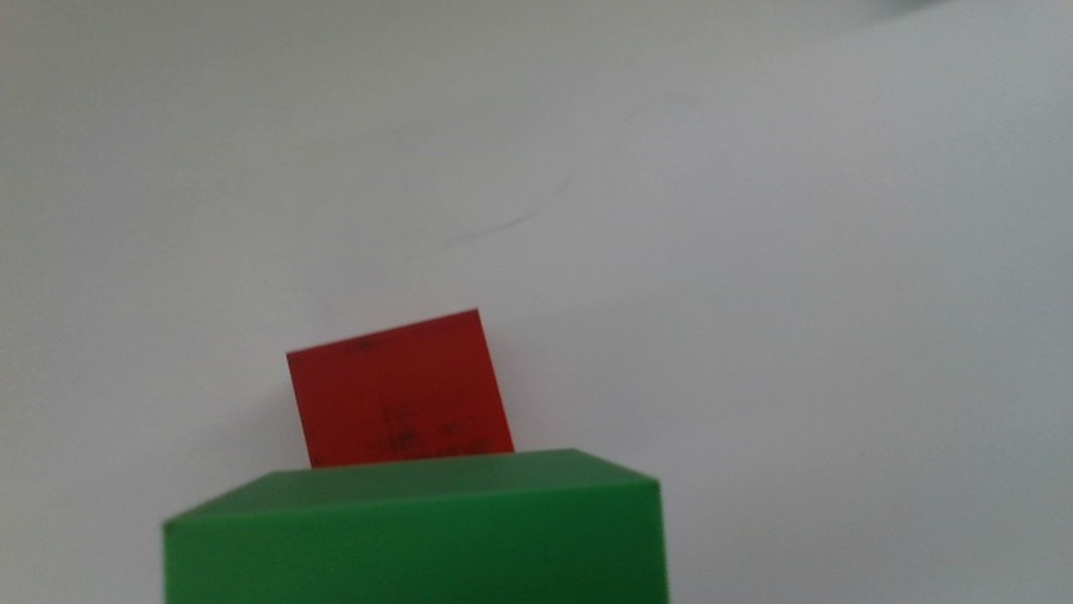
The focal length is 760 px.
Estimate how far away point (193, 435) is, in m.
0.24
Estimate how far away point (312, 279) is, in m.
0.24
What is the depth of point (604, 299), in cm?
24.0
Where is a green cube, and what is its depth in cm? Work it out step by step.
Position in the image: (515, 527)
Endpoints: (165, 526), (661, 526)
Span in the image = 661 - 165 = 496 px
True span ~ 8.1 cm
Depth = focal length * true span / span in the image = 760 * 8.1 / 496 = 12.4 cm
